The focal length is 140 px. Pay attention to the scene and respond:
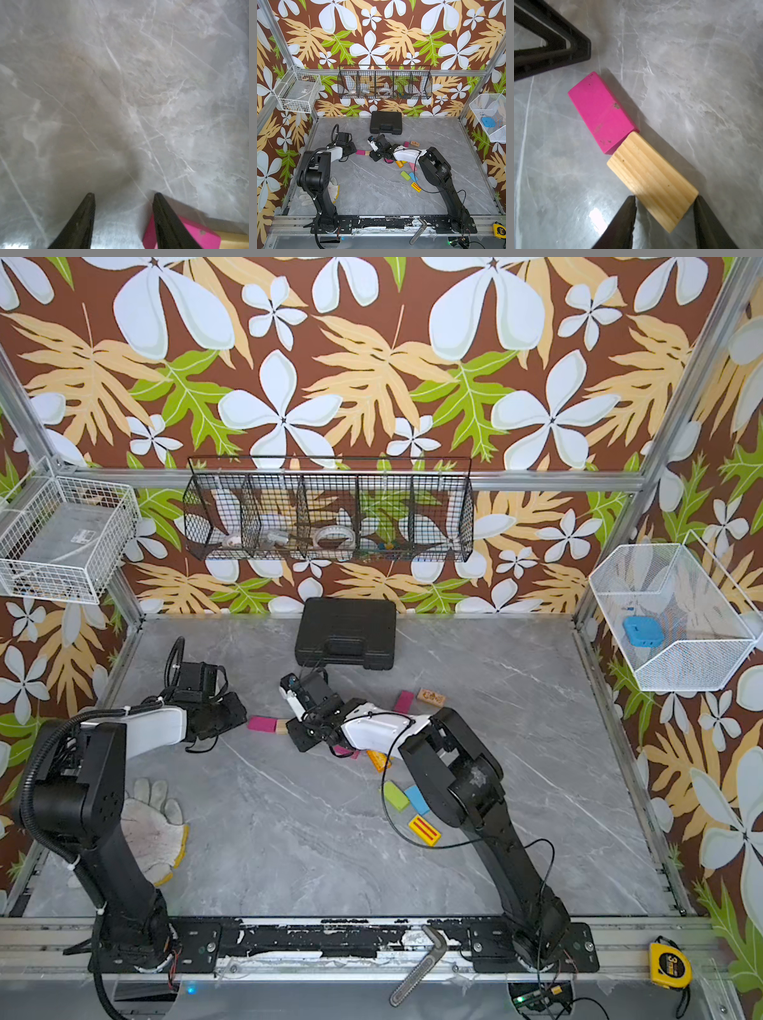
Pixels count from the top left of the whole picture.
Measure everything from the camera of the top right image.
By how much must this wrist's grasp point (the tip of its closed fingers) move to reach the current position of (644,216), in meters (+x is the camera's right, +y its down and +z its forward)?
(-0.014, 0.012, 0.009)

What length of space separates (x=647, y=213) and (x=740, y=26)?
0.543ft

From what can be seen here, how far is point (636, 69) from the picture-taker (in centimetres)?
13.1

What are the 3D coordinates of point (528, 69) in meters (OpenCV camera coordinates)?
(-0.062, -0.030, 0.096)

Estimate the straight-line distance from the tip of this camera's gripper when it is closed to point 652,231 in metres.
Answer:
0.022

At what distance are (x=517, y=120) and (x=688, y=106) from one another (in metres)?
0.160

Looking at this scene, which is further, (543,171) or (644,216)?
(543,171)

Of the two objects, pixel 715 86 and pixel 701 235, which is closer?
pixel 701 235

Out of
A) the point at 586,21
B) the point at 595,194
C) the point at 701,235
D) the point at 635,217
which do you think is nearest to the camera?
the point at 701,235

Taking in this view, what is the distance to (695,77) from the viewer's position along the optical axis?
0.113 meters

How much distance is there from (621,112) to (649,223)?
0.077 m

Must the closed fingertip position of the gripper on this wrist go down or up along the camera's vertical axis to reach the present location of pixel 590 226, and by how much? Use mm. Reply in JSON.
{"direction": "down", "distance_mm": 21}

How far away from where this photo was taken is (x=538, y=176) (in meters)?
0.136

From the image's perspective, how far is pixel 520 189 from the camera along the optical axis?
0.139 meters

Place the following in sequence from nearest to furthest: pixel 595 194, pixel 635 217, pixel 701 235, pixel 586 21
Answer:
pixel 701 235, pixel 635 217, pixel 595 194, pixel 586 21

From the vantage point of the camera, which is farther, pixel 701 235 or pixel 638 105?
pixel 638 105

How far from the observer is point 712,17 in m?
0.120

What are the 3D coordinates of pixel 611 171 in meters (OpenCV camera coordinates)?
(-0.020, 0.035, 0.117)

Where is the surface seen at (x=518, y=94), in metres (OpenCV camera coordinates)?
(-0.116, -0.028, 0.165)

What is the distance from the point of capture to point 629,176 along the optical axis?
97mm

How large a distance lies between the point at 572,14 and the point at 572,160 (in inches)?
5.83

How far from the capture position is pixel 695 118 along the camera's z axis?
10.5cm

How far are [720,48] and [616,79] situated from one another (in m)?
0.098

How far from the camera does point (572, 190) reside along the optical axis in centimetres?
12.4

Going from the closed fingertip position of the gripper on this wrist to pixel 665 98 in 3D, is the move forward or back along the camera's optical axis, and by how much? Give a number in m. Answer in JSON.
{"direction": "forward", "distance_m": 0.023}

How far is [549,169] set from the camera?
0.442 feet

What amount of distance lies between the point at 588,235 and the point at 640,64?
135mm
